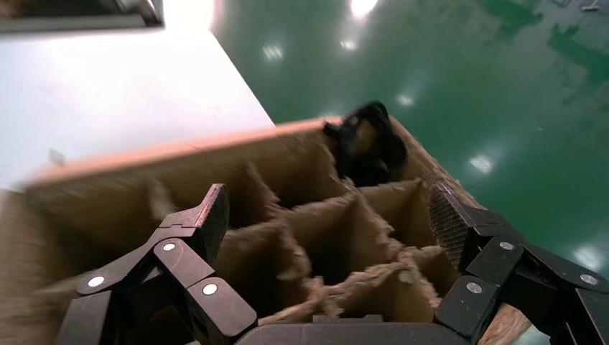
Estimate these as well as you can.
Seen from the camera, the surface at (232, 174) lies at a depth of 341 millimetres.
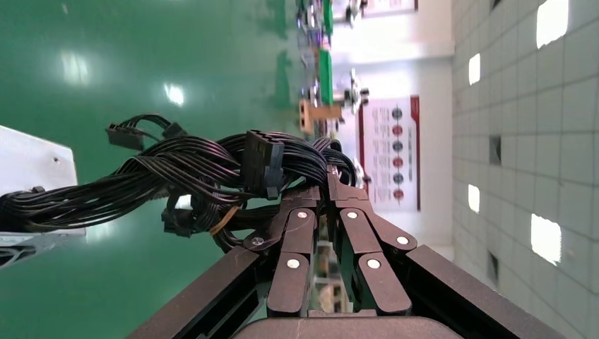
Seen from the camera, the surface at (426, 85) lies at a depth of 6873 millimetres.
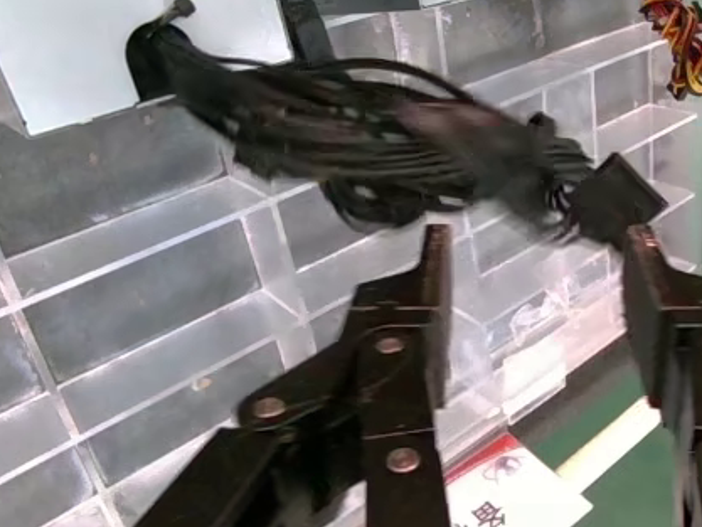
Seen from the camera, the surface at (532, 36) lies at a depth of 489 millimetres.
